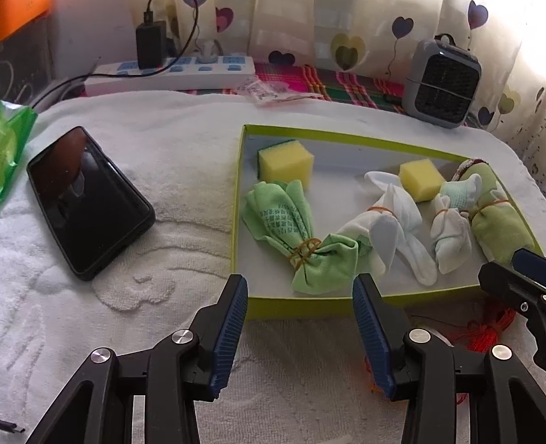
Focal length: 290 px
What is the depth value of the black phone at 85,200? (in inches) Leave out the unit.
7.4
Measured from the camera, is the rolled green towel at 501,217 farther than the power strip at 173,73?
No.
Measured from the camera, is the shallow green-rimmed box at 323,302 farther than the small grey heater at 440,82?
No.
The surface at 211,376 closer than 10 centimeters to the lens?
Yes.
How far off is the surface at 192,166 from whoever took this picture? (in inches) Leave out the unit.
9.2
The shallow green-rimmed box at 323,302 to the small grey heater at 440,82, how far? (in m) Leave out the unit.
0.376
